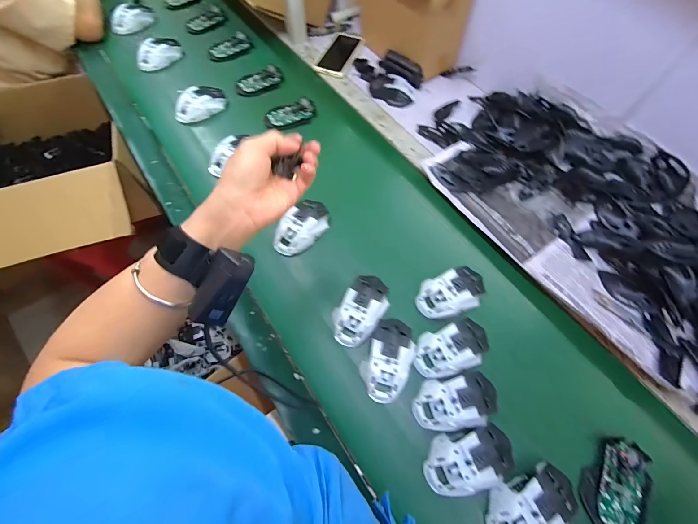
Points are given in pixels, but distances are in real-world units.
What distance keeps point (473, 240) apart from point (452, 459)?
1.097 feet

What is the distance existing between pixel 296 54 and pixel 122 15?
465mm

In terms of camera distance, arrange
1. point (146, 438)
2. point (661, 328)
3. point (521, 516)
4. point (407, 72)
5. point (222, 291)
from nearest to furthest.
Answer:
point (146, 438)
point (222, 291)
point (521, 516)
point (661, 328)
point (407, 72)

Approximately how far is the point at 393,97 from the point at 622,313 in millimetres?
607

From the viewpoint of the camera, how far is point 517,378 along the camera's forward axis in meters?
0.471

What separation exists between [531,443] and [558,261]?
292 mm

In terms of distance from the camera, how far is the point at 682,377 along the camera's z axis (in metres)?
0.453

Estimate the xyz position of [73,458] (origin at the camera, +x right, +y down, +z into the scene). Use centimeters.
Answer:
(-13.7, 9.8, 15.4)

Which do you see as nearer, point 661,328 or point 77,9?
point 661,328

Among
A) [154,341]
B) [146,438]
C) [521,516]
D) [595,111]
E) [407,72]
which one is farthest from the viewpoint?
[407,72]

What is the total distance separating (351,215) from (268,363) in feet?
1.060

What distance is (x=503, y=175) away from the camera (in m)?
0.610

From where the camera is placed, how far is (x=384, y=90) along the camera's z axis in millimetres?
708

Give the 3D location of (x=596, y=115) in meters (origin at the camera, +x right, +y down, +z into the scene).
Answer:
(0.460, -0.272, 0.576)

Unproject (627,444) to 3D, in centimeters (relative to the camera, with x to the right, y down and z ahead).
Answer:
(36.4, 23.9, 40.5)

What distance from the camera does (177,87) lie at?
0.718 meters

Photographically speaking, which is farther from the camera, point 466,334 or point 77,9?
point 77,9

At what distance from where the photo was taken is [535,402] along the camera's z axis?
455 millimetres

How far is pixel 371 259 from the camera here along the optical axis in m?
0.602

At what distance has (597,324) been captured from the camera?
48.0cm

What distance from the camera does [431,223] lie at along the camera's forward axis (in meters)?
0.575

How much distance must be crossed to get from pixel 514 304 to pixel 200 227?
463 millimetres

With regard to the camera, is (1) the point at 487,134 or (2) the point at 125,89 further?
(2) the point at 125,89
